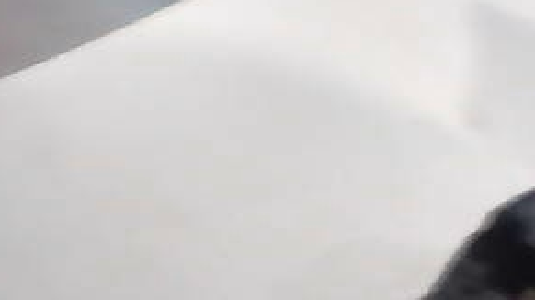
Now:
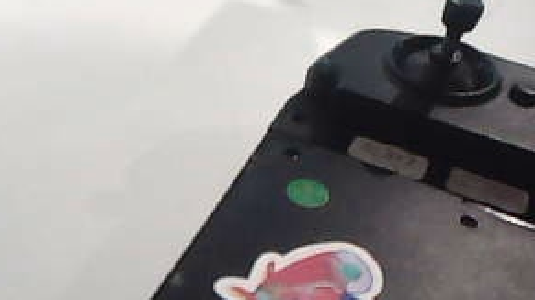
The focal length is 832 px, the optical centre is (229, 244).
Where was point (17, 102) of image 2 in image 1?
[228, 179]
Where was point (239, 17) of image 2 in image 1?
[426, 136]
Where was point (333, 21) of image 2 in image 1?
[509, 152]
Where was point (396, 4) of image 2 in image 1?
out of view
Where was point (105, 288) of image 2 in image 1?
out of view
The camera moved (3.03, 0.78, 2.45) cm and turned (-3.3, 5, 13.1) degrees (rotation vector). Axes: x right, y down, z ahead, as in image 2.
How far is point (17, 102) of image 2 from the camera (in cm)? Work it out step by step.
Match in image 1: (228, 179)
Lens distortion: small
Without the rotation = (228, 179) rotated by (3.3, -5, -13.1) degrees = (135, 141)
Shift in x = 135 − 17 = 118 px
Pixels from centre = 135 − 229 = -94 px
Depth = (focal length × move right − pixels from centre × move ahead) / shift = (832 × 3.03 − (-94) × 2.45) / 118 = (2520.96 − (-230.3)) / 118 = 2751.26 / 118 = 23.3 cm
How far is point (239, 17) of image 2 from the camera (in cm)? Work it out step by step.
Match in image 1: (426, 136)
Lens distortion: small
Without the rotation = (426, 136) rotated by (3.3, -5, -13.1) degrees = (318, 56)
Shift in x = 318 − 239 = 79 px
Pixels from centre = 318 − 229 = 89 px
Depth = (focal length × move right − pixels from centre × move ahead) / shift = (832 × 3.03 − 89 × 2.45) / 79 = (2520.96 − 218.05) / 79 = 2302.91 / 79 = 29.2 cm
